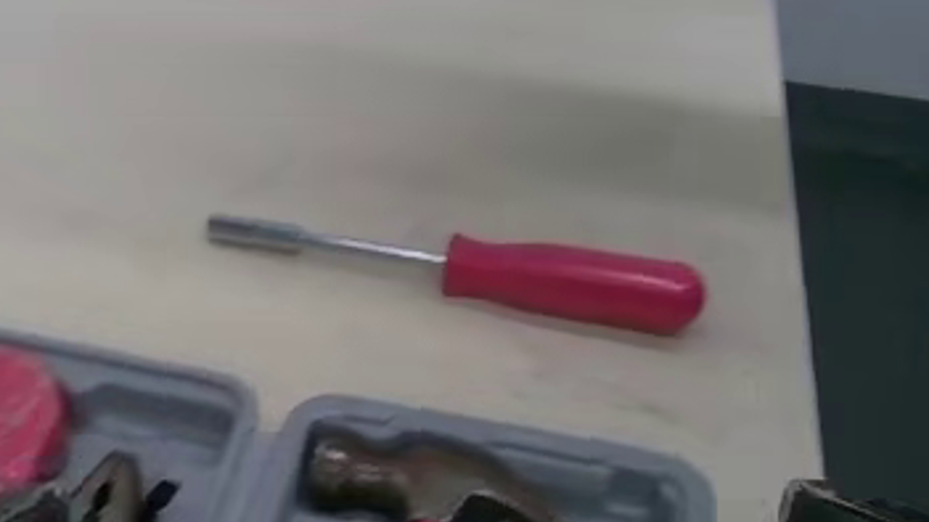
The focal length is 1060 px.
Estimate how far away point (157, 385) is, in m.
0.310
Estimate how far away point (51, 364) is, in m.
0.316
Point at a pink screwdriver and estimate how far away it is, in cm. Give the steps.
Position in the image: (575, 282)
Endpoints: (207, 225), (703, 303)
Apparent size = √((703 − 207)² + (303 − 225)²) = 502 px
True size ≈ 17.5 cm
Distance = focal length × true size / apparent size = 1060 × 17.5 / 502 = 37.0 cm
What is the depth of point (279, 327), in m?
0.357
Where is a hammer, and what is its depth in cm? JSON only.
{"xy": [445, 491], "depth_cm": 28.2}
